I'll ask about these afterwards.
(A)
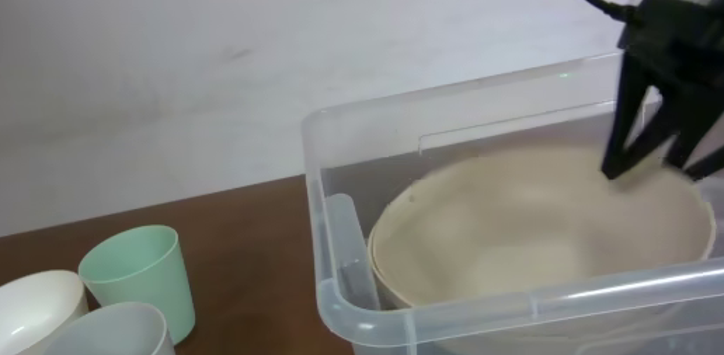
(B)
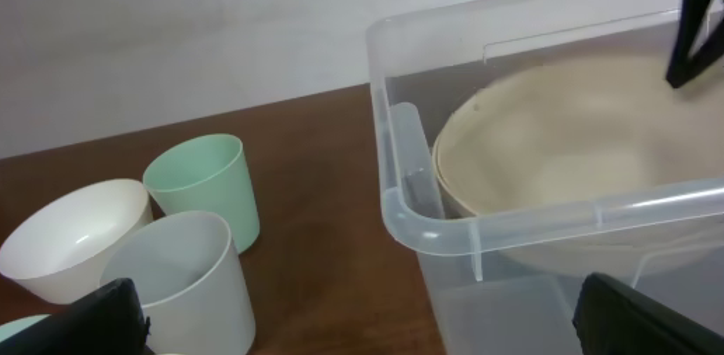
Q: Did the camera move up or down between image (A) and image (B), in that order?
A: down
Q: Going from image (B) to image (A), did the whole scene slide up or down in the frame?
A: down
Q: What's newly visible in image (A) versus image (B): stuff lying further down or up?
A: up
